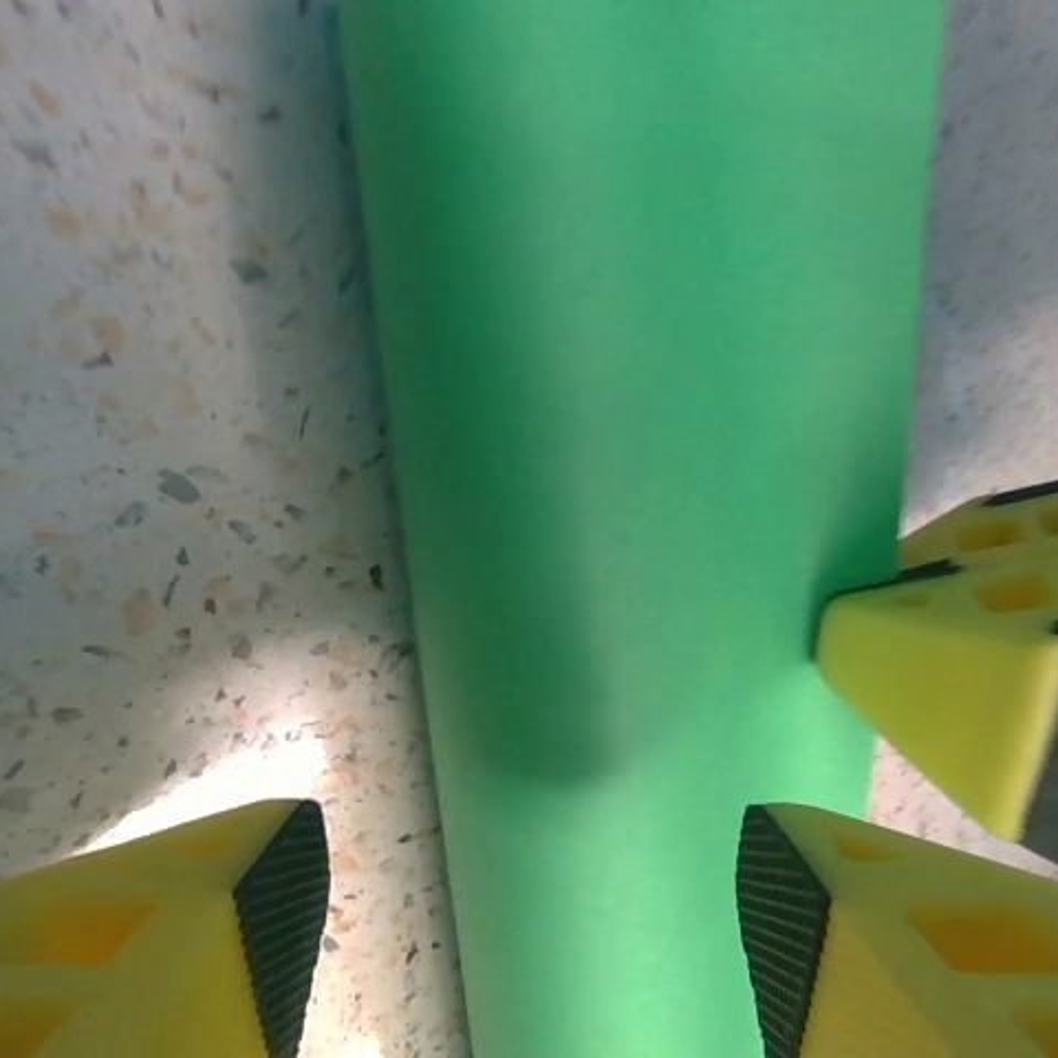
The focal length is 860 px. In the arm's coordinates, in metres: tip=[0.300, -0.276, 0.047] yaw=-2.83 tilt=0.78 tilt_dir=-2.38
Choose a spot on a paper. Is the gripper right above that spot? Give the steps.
Paper: at (642, 397)
Where the gripper would land: (364, 742)
Offset right in the image ≈ 0.024 m
Offset up in the image ≈ 0.047 m
Image right, in the arm's axes = (cos(yaw), sin(yaw)) = (cos(-2.83), sin(-2.83)) = (-0.952, -0.307)
Image up, in the arm's axes = (-sin(yaw), cos(yaw)) = (0.307, -0.952)
Move = offset right * image right + offset up * image up = 0.024 * (-0.952, -0.307) + 0.047 * (0.307, -0.952) = (-0.008, -0.052) m
Goal = tip + move = (0.300, -0.276) + (-0.008, -0.052) = (0.292, -0.328) m
Distance to move = sqrt((-0.008)^2 + (-0.052)^2) = 0.053 m
Lined up (within 0.02 m)? 0.053 >= 0.02, so no
